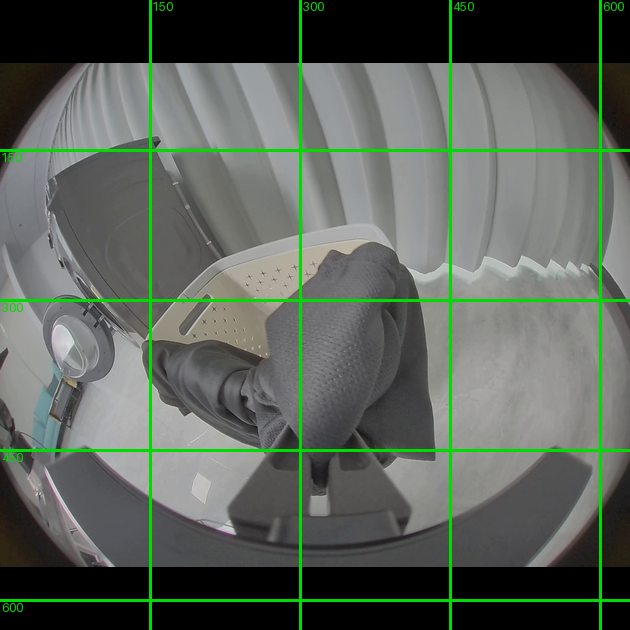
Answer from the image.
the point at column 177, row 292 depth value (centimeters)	44.9
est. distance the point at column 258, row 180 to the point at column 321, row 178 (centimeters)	24.0
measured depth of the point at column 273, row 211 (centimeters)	60.8
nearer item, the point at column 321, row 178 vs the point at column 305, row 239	point at column 305, row 239
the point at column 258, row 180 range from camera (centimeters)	51.9
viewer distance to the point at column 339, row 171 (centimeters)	47.5
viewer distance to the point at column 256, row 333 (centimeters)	48.1
